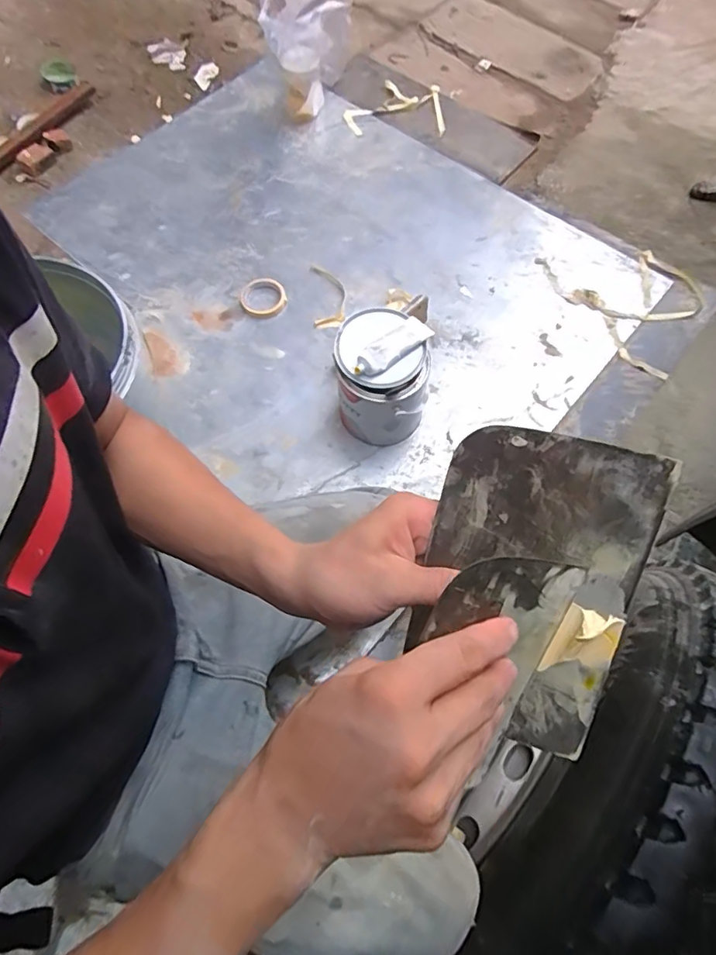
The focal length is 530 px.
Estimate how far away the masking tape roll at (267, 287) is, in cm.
111.7
